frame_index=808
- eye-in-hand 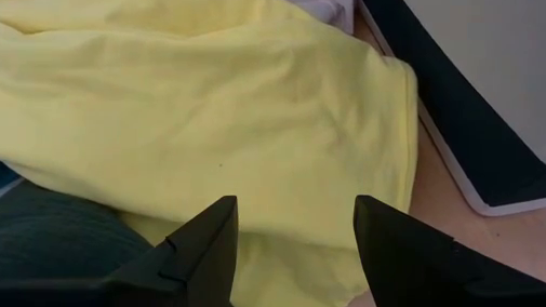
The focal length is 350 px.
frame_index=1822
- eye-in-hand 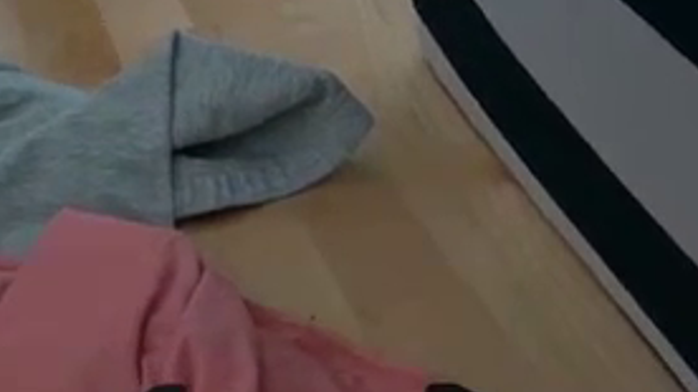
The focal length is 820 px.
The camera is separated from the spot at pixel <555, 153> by 28.6 cm.
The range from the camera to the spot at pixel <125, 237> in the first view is 18.8 cm.
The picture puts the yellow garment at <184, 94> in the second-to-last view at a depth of 21.7 cm.
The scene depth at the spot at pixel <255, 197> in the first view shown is 19.8 cm.
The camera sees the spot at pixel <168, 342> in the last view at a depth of 27.1 cm.
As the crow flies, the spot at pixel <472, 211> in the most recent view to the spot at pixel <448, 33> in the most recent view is 7.1 cm.
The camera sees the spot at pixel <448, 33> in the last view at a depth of 34.3 cm.
